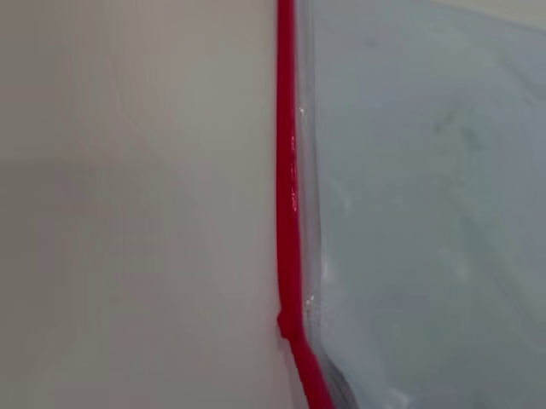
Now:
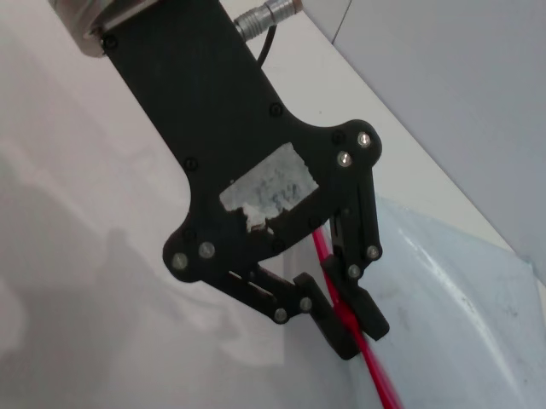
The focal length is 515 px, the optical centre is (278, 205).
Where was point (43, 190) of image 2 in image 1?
out of view
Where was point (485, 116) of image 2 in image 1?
out of view
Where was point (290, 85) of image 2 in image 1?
out of view
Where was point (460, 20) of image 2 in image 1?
out of view
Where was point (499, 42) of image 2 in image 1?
out of view
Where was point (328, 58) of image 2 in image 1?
out of view
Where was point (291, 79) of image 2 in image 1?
out of view
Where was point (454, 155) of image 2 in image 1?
out of view
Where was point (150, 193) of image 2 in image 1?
out of view
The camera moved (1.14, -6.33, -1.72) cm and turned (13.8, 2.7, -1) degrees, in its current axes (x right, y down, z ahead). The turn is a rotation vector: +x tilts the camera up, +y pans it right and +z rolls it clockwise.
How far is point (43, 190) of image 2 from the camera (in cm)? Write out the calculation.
In image 1: out of view, so can't triangulate
Depth ~ 30.3 cm
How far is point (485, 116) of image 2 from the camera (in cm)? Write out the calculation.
In image 1: out of view, so can't triangulate
Depth ~ 44.4 cm
